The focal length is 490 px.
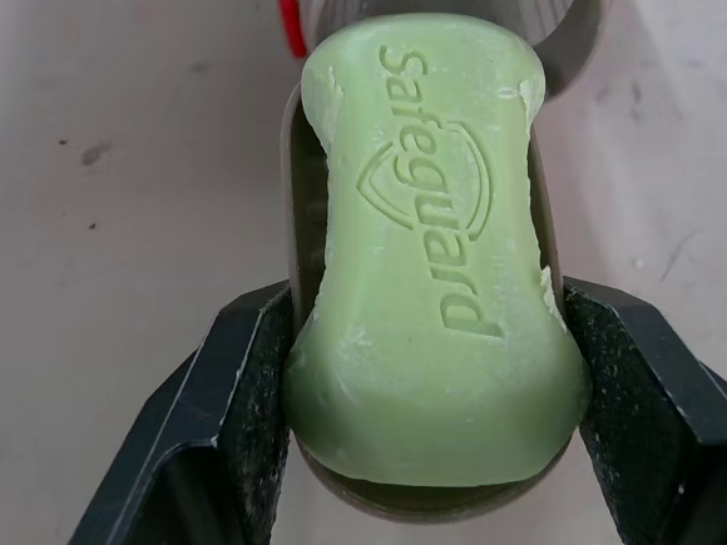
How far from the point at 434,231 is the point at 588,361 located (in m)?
0.034

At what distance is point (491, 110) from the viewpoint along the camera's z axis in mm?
90

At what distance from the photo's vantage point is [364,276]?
7.9 cm

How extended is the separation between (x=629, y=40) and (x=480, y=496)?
0.133 meters

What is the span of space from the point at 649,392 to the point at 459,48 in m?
0.070

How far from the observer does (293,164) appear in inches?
4.00

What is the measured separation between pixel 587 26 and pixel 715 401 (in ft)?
0.297

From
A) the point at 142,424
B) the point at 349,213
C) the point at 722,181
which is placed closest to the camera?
the point at 142,424

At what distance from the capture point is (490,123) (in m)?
0.089

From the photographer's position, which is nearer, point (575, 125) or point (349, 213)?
point (349, 213)

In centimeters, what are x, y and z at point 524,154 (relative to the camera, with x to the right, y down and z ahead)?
(3.0, -2.2, 9.0)

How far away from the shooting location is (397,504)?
0.264ft

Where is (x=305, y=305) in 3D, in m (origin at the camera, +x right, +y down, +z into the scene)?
(-0.011, 0.006, 0.091)

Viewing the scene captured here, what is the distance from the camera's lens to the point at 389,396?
0.235ft

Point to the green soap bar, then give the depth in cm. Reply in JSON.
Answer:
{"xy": [426, 253], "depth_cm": 8.0}

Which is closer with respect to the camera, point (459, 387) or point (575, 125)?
point (459, 387)

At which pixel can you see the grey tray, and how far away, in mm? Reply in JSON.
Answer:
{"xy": [414, 498], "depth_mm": 80}

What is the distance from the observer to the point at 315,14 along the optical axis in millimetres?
100

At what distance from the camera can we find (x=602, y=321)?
7.7 cm
